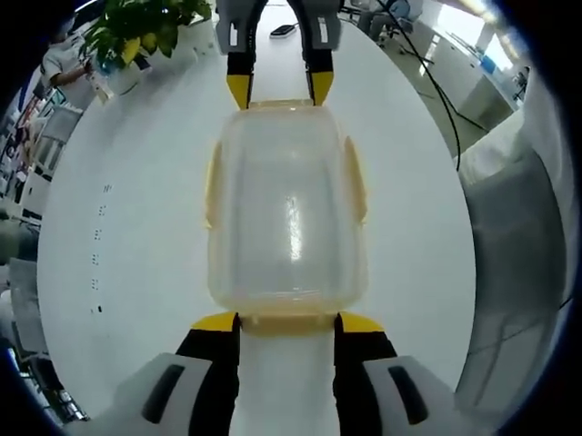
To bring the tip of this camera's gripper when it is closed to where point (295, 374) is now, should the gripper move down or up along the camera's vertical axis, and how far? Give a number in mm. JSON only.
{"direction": "down", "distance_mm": 105}

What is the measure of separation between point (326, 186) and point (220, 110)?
215mm

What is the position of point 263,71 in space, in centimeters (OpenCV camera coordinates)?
(-4.9, -29.4, 28.1)

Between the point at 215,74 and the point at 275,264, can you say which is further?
the point at 215,74

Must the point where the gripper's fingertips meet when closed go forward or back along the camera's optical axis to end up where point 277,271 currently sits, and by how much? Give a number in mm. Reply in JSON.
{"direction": "forward", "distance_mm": 29}

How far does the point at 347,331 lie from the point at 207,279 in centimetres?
15.7

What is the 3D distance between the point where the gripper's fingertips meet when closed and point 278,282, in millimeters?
26

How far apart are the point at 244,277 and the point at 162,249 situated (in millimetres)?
125

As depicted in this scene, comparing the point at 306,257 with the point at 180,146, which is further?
the point at 180,146

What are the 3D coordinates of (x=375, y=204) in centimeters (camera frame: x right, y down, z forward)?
(9.9, -2.2, 20.4)

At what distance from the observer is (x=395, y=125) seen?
0.24m

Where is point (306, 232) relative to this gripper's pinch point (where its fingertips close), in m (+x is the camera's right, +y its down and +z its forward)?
(0.018, -0.044, 0.042)

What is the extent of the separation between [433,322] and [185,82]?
0.61 metres

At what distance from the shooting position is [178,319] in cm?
17.5

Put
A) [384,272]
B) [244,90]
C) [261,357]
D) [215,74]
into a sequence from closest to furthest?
1. [244,90]
2. [261,357]
3. [384,272]
4. [215,74]

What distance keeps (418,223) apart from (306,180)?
0.489 feet

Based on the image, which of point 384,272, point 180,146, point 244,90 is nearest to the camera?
point 244,90

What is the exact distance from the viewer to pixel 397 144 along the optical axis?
227 millimetres

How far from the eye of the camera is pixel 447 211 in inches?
7.86

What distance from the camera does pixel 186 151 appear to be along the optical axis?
0.765 feet

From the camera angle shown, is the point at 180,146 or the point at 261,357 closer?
the point at 261,357

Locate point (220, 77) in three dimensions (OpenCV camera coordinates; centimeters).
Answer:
(-13.6, -29.3, 28.3)

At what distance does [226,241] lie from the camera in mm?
167

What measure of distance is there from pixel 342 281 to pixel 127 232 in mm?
284

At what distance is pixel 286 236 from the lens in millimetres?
164

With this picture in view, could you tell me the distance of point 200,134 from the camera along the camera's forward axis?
24.0 cm

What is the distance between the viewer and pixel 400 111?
0.25 m
